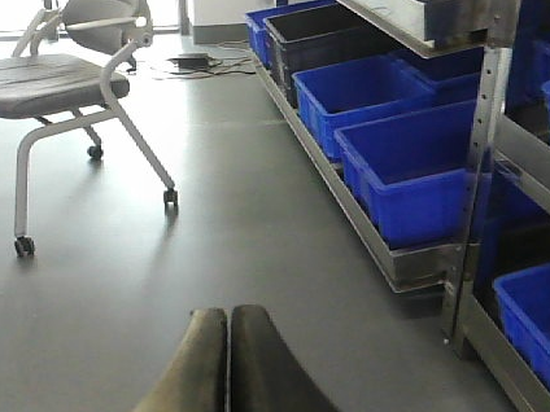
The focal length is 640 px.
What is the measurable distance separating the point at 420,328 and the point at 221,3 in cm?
274.6

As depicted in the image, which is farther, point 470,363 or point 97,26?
point 97,26

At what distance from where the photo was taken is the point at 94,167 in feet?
7.65

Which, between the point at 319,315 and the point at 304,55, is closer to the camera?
the point at 319,315

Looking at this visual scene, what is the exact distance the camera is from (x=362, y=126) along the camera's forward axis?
5.524 feet

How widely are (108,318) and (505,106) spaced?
3.376 feet

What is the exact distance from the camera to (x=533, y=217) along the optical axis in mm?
1423

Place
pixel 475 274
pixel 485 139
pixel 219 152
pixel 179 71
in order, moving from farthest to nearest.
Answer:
pixel 179 71
pixel 219 152
pixel 475 274
pixel 485 139

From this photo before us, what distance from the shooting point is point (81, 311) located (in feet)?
5.28

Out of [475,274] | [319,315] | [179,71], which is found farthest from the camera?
[179,71]

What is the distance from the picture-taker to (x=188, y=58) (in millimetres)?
3512

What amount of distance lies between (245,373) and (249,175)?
2201 millimetres

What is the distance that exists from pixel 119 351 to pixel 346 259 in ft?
2.24

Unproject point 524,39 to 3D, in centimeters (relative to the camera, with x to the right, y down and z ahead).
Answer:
(43.0, -29.0, 115.4)

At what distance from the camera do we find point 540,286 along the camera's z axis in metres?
1.24

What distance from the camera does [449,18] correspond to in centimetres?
121.6

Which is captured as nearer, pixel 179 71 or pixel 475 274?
pixel 475 274

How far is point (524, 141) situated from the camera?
1.13 meters

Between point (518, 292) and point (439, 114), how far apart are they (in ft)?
1.98

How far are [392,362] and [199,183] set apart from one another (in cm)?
102.8

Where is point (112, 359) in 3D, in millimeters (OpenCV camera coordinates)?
(-375, 355, 1464)

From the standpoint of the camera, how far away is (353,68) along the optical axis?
2124 millimetres

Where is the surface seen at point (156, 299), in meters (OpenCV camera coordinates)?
(-0.309, 0.245, 1.657)
